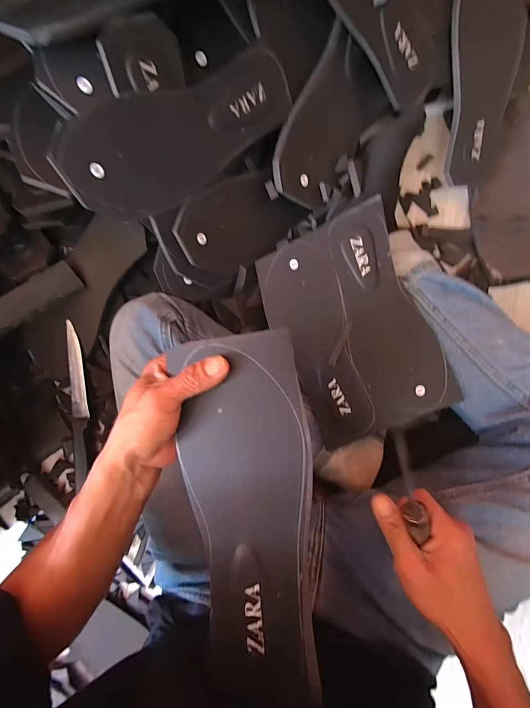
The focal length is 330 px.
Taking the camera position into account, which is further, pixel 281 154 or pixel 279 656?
pixel 281 154

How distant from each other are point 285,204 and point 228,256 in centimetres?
10.3

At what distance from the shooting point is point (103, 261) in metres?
0.44

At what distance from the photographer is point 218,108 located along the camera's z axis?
13.71 inches

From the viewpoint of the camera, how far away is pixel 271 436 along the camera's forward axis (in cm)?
25.6

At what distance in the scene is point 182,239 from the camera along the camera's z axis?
37.7 centimetres

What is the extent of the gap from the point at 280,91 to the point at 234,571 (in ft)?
1.55

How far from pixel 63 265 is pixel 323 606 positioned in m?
0.49

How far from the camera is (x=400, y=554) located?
28.1 centimetres

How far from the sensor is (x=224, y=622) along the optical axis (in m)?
0.25

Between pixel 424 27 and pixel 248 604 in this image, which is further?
pixel 424 27

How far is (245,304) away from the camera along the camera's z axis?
1.448 feet

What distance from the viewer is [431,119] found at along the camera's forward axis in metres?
0.49

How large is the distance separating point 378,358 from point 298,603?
0.27 meters

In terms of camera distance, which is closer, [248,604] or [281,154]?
[248,604]

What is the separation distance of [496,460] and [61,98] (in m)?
0.57

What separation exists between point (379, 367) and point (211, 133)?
32.5 cm

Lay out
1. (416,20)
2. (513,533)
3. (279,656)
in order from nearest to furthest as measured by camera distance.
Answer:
(279,656) < (513,533) < (416,20)

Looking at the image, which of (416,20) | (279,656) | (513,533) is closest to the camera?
(279,656)

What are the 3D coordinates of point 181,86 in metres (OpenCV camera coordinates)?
(-0.084, -0.268, 0.335)

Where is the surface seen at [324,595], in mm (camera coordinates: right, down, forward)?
(60, 243, 335)

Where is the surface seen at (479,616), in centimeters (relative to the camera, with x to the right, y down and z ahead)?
(16.7, 20.4, 25.9)

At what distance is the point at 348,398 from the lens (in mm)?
421
